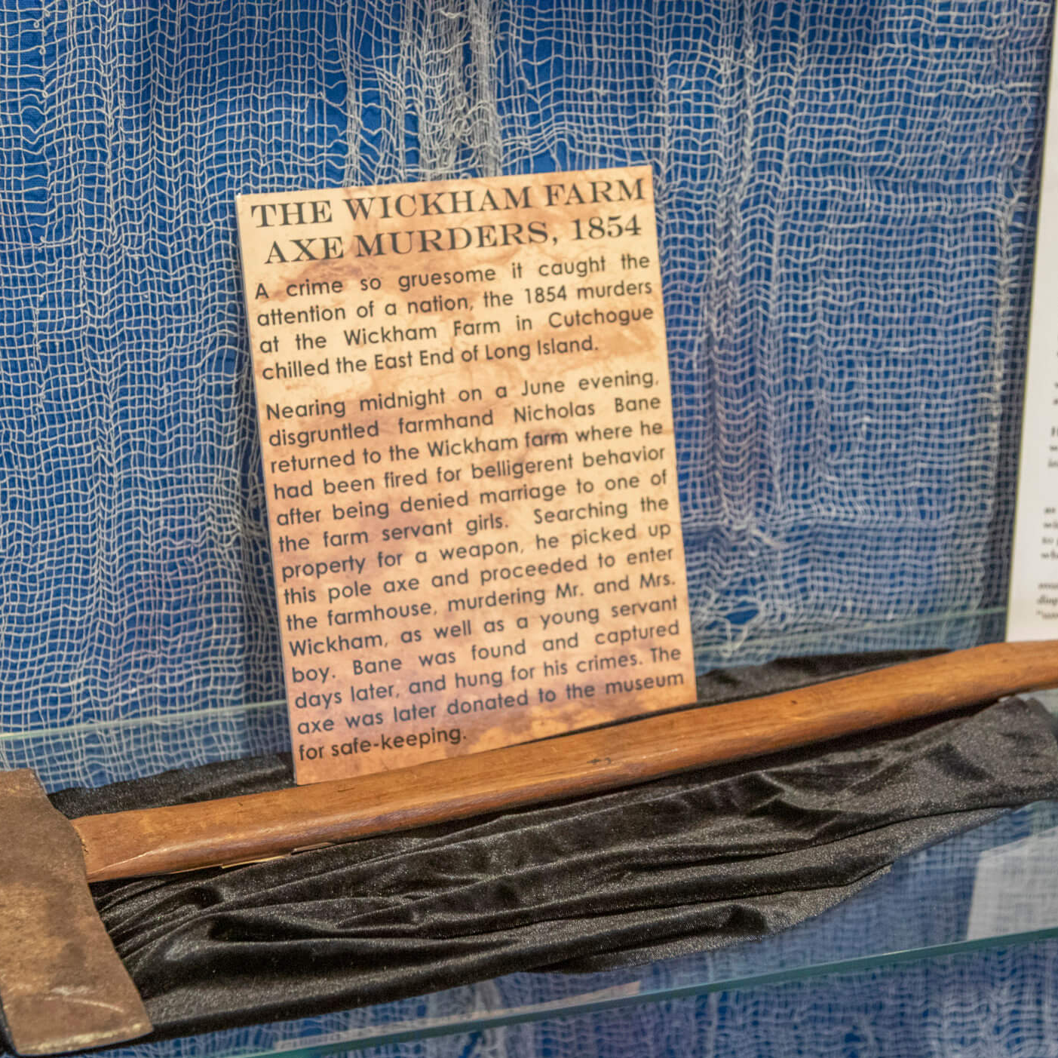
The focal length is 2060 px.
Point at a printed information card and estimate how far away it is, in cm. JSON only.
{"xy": [464, 464], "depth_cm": 107.4}
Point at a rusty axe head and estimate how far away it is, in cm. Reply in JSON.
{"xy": [35, 915], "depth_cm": 93.0}
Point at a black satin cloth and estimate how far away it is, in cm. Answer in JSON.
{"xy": [452, 877], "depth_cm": 100.0}
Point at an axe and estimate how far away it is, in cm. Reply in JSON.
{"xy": [227, 832], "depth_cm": 100.3}
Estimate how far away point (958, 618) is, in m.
1.262
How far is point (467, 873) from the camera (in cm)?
100.2
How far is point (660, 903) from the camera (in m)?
0.990
